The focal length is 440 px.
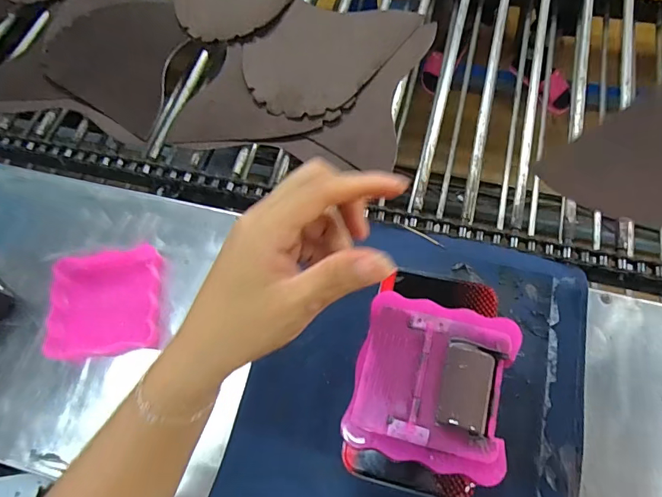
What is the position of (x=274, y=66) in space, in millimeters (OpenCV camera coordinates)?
(-75, -246, 605)

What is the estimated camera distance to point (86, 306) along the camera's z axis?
488mm

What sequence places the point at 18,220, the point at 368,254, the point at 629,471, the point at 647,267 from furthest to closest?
the point at 18,220, the point at 647,267, the point at 629,471, the point at 368,254

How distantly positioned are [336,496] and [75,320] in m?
0.319

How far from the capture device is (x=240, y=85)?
0.602 metres

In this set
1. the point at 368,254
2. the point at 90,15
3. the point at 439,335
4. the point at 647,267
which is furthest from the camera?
the point at 90,15

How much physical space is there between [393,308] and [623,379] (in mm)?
256

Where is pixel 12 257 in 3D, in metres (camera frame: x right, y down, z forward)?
(-0.364, 0.010, 0.539)

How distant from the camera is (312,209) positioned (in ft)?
0.703

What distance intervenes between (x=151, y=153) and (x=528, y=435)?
53.4cm

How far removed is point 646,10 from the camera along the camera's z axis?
0.771 m

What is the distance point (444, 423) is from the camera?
28.9cm

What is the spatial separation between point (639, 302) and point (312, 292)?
39.0 centimetres

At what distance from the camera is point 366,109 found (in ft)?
1.861

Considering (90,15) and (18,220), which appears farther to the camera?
(90,15)

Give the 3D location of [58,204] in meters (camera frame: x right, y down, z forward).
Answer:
(-0.313, -0.051, 0.537)

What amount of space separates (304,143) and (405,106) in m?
0.145

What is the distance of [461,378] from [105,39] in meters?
0.677

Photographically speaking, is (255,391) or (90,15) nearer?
(255,391)

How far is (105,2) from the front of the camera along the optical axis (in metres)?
0.680

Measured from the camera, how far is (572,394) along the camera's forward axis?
39.9cm

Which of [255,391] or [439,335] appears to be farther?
[255,391]

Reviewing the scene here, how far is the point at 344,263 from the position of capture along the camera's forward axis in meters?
0.197
